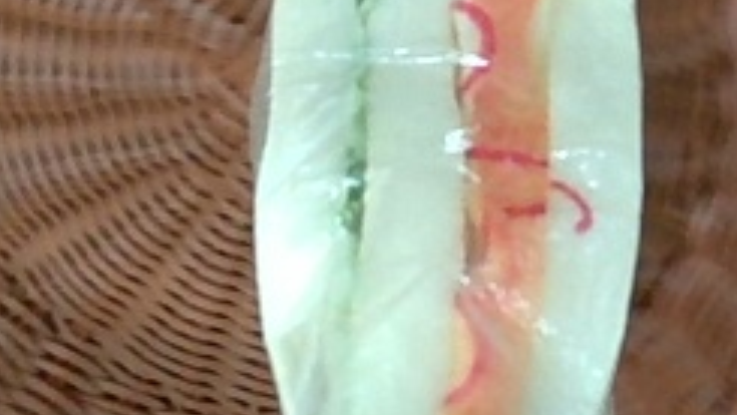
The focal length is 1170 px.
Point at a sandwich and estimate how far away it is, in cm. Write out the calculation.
Position in the image: (452, 230)
Endpoints: (257, 199), (639, 199)
Span in the image = 639 − 257 = 382 px
Physical span ≈ 4.9 cm
Distance = focal length × physical span / span in the image = 1170 × 4.9 / 382 = 15.0 cm
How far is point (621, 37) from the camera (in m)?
0.159
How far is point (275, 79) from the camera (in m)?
0.159
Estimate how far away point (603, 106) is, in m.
0.153
